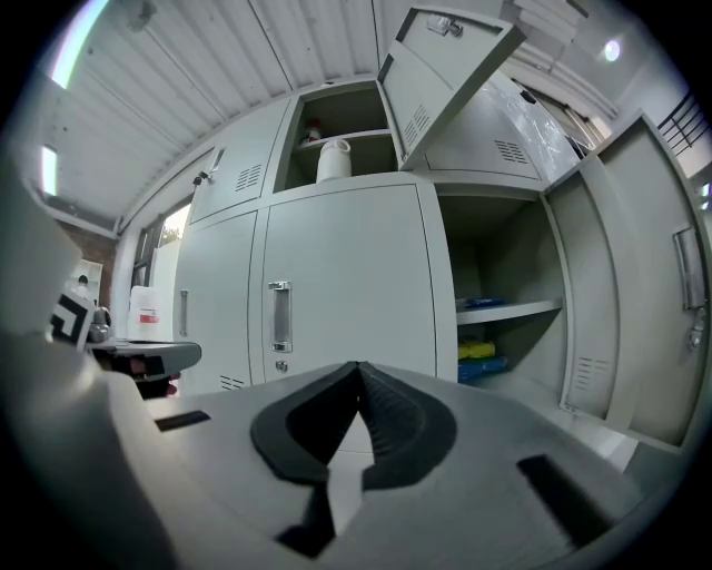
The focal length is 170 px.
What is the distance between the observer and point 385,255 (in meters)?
0.231

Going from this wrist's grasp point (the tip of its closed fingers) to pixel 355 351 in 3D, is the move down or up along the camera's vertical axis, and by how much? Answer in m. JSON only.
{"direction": "down", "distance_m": 0.042}

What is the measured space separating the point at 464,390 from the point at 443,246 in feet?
0.663

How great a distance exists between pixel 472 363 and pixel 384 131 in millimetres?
674

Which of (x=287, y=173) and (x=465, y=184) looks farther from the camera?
(x=287, y=173)

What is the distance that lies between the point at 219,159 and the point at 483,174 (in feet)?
2.202

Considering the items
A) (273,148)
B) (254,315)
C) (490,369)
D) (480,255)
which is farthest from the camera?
(480,255)

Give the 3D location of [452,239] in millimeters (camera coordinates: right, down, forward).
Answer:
(339, -147, 543)

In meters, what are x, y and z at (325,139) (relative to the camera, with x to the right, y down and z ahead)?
(-0.082, -0.367, 0.356)

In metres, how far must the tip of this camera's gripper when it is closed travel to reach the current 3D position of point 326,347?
0.129

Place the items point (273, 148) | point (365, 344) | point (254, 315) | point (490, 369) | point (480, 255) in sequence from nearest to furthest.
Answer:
point (365, 344) < point (254, 315) < point (273, 148) < point (490, 369) < point (480, 255)

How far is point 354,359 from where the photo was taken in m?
0.216

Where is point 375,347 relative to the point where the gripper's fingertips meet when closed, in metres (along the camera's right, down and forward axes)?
(0.032, 0.036, 0.108)

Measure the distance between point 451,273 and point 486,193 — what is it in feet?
0.597

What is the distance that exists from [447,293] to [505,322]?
0.421 meters

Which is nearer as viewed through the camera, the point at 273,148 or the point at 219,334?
the point at 219,334

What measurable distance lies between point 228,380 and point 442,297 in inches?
15.31

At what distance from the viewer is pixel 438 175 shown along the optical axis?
0.237 m

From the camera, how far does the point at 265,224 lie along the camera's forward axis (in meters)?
0.273

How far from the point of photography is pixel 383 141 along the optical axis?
0.358 metres

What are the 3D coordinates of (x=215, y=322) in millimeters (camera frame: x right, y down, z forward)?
(-272, 79, 261)

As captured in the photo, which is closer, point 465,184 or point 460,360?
point 465,184

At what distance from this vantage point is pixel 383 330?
217mm

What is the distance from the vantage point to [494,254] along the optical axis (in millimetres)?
468

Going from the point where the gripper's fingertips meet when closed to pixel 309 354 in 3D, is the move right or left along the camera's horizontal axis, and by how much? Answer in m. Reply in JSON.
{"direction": "left", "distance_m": 0.061}

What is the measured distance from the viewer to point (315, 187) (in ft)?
0.881

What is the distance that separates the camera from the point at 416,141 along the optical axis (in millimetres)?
199
